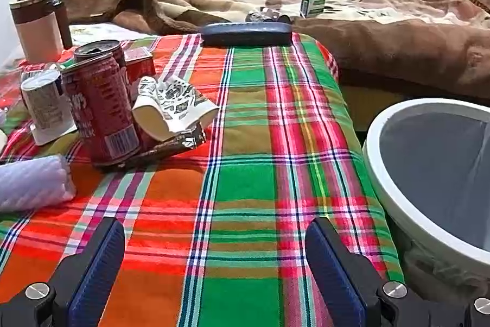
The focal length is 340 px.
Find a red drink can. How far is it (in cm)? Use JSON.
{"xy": [94, 87], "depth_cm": 24.4}
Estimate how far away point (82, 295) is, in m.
0.074
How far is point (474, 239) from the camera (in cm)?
30.2
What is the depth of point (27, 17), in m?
0.501
